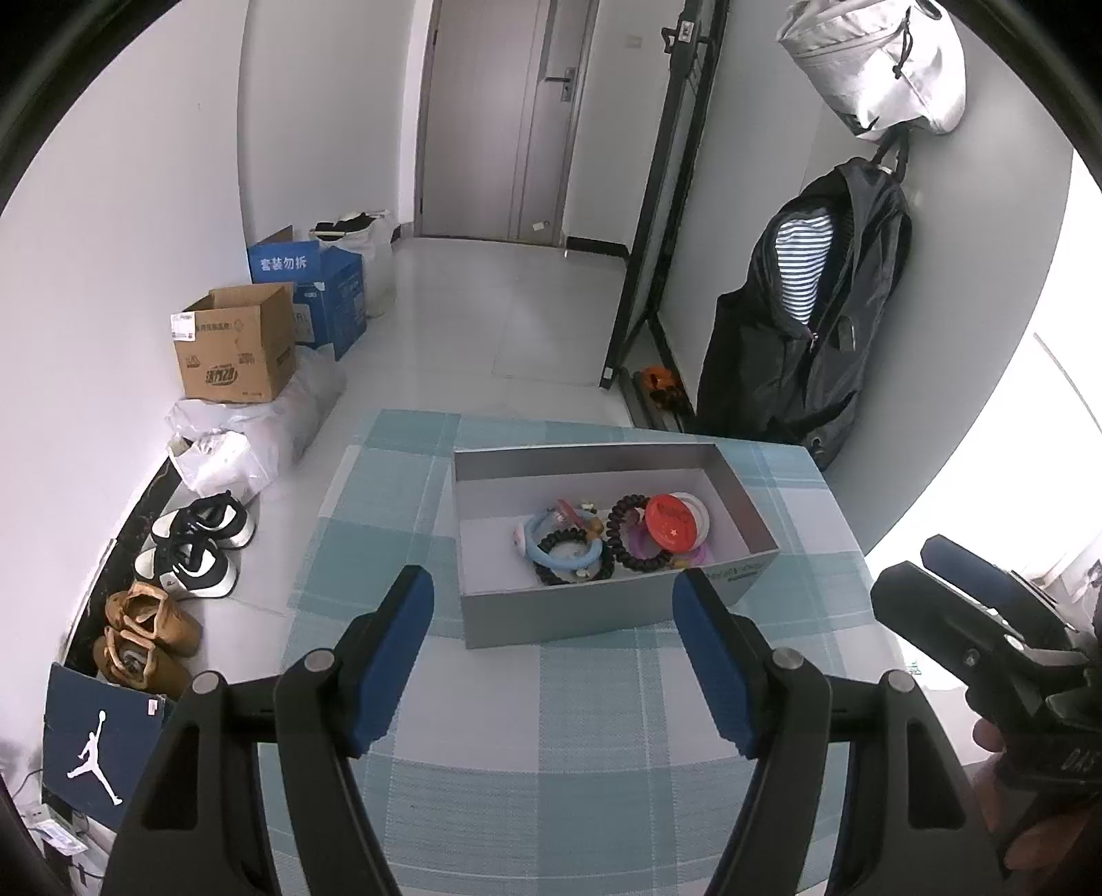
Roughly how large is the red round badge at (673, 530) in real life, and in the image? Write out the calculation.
Physical size ~ 4.2 cm
Opposite edges: (656, 495), (685, 552)
Apparent size = sqrt((685 - 656)**2 + (552 - 495)**2) = 64 px
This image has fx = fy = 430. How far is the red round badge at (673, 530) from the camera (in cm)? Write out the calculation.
Distance = focal length * physical size / apparent size = 430 * 4.2 / 64 = 28.2 cm
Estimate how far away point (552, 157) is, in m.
1.813
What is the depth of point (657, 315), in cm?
147.0
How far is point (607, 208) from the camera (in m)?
2.004
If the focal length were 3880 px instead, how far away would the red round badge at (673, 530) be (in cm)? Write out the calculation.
Distance = focal length * physical size / apparent size = 3880 * 4.2 / 64 = 254.6 cm
